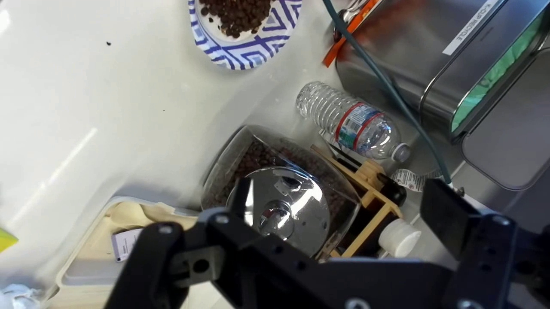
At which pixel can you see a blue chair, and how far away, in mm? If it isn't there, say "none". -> none
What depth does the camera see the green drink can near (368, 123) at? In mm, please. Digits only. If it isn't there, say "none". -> none
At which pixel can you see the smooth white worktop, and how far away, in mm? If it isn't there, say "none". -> (128, 128), 366 mm
